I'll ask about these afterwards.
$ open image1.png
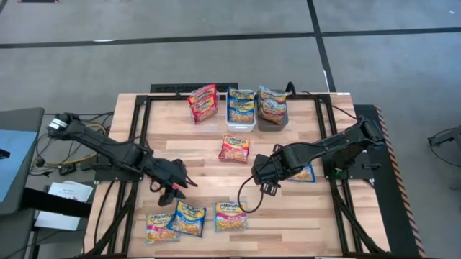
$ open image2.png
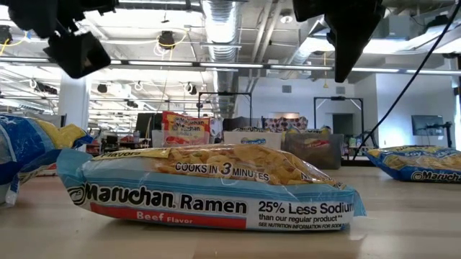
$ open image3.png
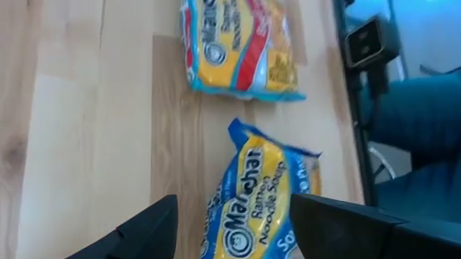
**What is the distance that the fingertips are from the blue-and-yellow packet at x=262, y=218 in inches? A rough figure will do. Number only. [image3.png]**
4

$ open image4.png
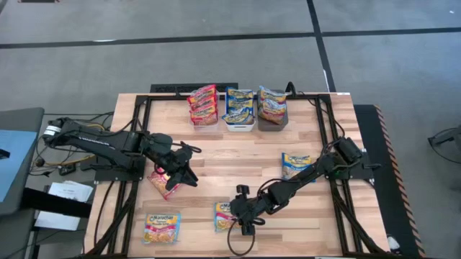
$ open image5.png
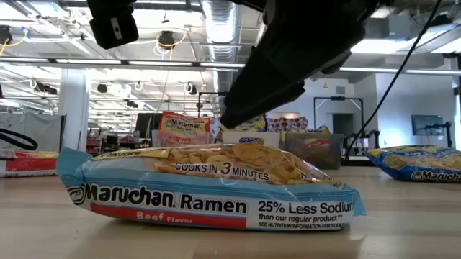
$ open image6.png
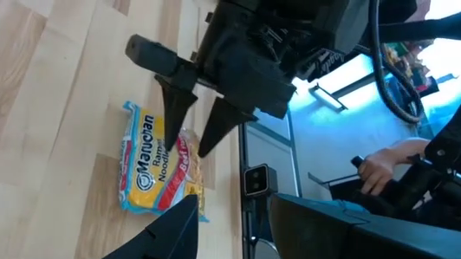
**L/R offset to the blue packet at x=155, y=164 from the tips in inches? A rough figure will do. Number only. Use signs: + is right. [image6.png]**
-3

